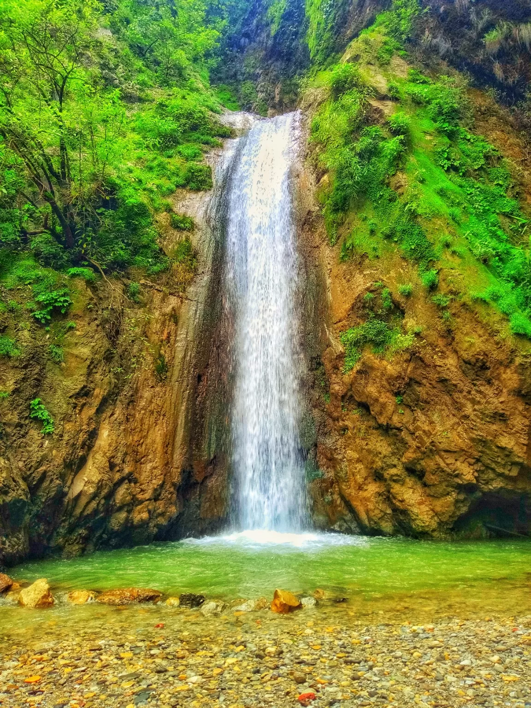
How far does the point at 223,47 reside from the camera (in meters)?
32.4

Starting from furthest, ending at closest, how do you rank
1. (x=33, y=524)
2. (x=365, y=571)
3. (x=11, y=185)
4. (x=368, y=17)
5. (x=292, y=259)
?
1. (x=368, y=17)
2. (x=292, y=259)
3. (x=11, y=185)
4. (x=33, y=524)
5. (x=365, y=571)

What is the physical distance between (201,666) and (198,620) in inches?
56.6

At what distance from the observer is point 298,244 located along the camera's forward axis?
15555mm

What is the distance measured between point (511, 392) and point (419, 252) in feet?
14.4

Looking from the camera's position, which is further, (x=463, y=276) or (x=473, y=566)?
(x=463, y=276)

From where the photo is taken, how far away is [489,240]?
12.1 m

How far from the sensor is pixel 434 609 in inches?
239

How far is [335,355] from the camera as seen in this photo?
12.9 metres

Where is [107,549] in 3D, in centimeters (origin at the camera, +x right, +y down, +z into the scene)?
(-383, 474, 1077)

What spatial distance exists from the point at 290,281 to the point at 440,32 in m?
13.2

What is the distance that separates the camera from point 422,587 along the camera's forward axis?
23.1 ft

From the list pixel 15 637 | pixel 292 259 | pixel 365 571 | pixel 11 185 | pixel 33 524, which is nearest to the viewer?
pixel 15 637

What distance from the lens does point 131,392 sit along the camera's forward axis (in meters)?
11.9

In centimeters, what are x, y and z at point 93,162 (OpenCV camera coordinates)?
(-483, -538, 1246)

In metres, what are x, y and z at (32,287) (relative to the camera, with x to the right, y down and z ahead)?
(-6.12, -1.74, 11.68)

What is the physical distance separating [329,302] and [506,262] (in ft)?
16.1

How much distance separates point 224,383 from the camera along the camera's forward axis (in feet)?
44.6

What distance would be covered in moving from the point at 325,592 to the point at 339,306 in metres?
8.26

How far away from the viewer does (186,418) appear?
12.3 metres

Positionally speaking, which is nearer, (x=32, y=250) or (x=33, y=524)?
(x=33, y=524)

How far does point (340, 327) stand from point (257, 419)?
12.2 feet
